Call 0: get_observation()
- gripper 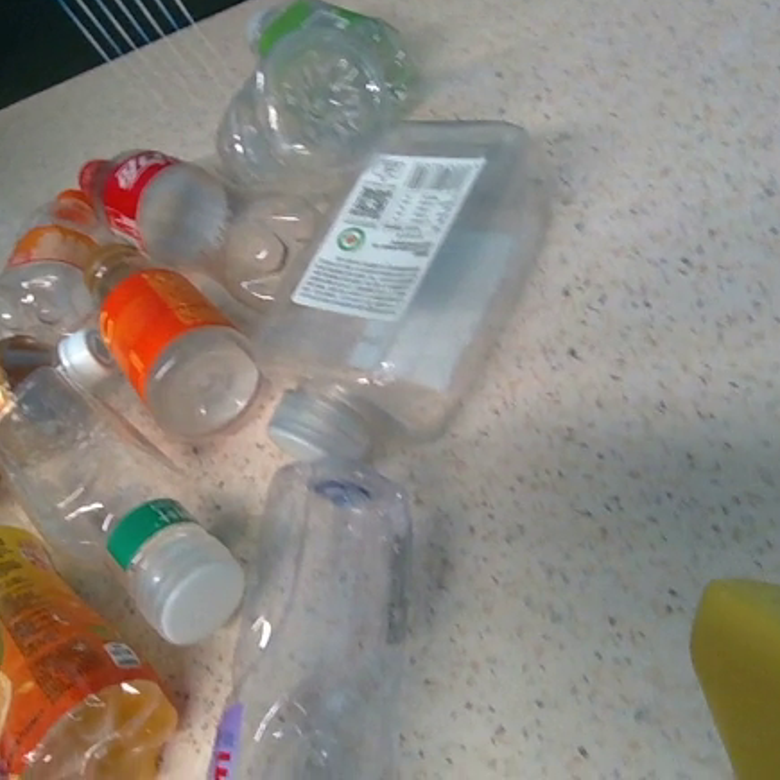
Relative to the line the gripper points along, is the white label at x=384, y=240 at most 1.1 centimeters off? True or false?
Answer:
false
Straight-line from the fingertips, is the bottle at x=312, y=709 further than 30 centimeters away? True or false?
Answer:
false
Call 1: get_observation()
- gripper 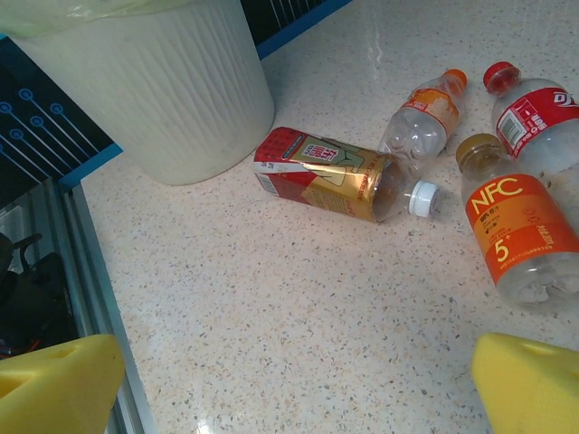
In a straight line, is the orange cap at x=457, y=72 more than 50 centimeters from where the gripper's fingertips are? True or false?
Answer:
false
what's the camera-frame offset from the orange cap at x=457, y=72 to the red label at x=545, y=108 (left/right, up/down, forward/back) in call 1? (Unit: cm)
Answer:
right: 2.2 centimeters, down: 7.3 centimeters, back: 10.7 centimeters
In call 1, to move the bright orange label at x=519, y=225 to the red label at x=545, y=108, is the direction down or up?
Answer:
up
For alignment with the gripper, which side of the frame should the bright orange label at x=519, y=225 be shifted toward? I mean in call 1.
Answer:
left
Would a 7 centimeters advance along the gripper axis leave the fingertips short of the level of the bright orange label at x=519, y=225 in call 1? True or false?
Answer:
true
